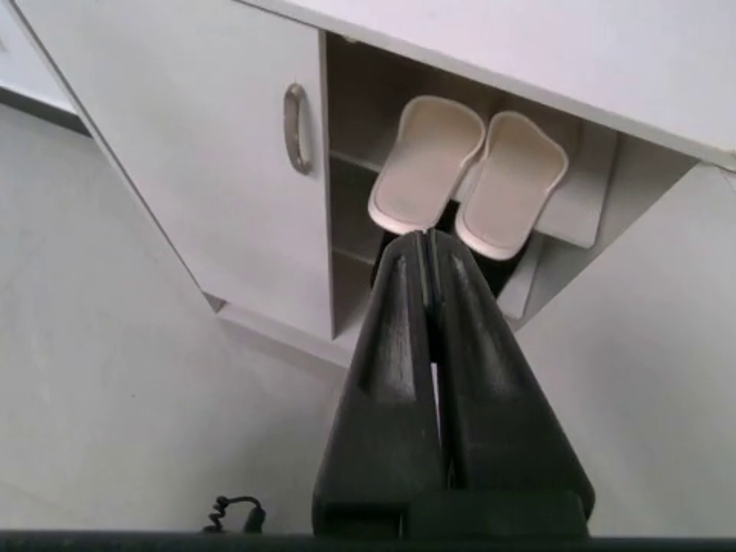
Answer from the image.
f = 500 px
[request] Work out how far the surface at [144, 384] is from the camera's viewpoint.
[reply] It's roughly 1093 mm from the lens.
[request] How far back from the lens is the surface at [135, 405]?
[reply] 1079 mm, roughly.
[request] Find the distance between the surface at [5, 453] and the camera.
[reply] Its depth is about 1037 mm.
